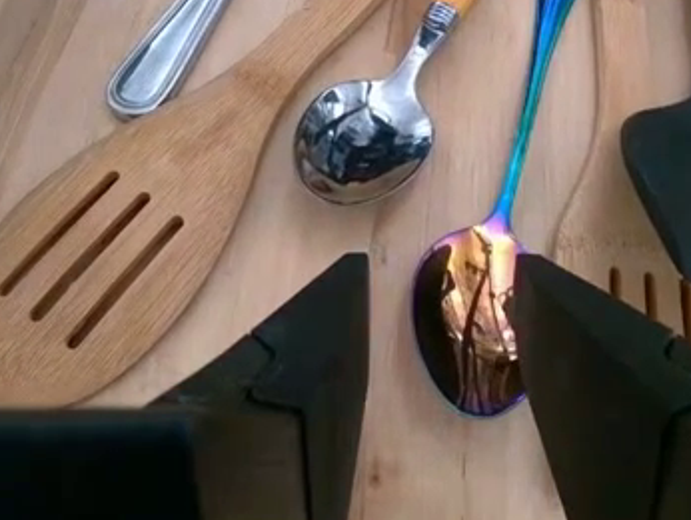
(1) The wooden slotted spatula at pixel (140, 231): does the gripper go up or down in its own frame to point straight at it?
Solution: down
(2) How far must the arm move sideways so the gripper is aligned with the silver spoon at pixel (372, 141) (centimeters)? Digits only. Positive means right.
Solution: -1.5
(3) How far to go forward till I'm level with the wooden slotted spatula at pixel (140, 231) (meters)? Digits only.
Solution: 0.069
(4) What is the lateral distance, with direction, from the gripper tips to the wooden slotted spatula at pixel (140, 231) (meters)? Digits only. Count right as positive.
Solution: -0.080
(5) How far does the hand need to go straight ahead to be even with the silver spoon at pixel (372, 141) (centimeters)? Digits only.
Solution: 9.0
